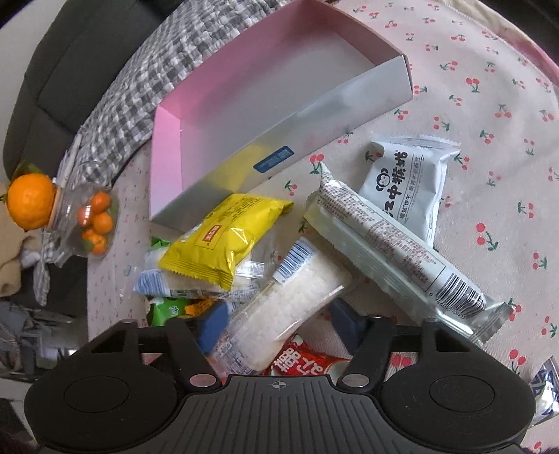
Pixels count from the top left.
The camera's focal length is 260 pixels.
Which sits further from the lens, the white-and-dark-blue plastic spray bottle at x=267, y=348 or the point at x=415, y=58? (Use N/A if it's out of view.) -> N/A
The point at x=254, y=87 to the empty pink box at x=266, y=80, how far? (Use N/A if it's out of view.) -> 1.6 cm.
